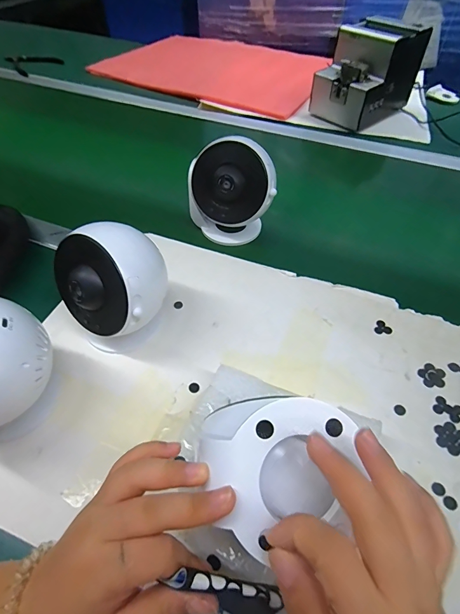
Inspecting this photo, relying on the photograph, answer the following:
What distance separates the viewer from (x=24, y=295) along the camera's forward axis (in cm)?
41.0

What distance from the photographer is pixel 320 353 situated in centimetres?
37.7

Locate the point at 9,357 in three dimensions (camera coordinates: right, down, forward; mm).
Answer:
(-163, 37, 260)

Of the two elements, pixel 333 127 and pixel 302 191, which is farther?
pixel 302 191

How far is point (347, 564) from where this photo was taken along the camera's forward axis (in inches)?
5.85

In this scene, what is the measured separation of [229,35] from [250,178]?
2.832ft

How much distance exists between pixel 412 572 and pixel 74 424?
28.6 cm

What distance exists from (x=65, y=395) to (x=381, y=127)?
759 mm

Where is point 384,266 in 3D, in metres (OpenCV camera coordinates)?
(0.547, -0.145, 1.248)

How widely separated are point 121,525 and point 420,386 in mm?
303

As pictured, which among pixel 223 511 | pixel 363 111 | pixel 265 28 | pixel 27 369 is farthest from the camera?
pixel 265 28

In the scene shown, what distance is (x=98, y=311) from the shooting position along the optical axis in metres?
0.330

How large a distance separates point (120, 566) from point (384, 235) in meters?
1.221

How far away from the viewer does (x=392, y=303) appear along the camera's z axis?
412mm

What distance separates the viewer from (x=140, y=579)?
170 millimetres

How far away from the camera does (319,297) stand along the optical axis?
0.424 metres

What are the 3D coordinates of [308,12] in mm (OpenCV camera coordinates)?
(205, -768, 921)

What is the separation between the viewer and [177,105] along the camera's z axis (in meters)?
0.767

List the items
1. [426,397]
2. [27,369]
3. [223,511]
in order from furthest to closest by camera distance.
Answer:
[426,397] > [27,369] > [223,511]

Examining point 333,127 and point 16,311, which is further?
point 333,127

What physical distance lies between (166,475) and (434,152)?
0.743 meters

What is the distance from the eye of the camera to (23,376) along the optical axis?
26.9 centimetres

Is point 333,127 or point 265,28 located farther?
point 265,28
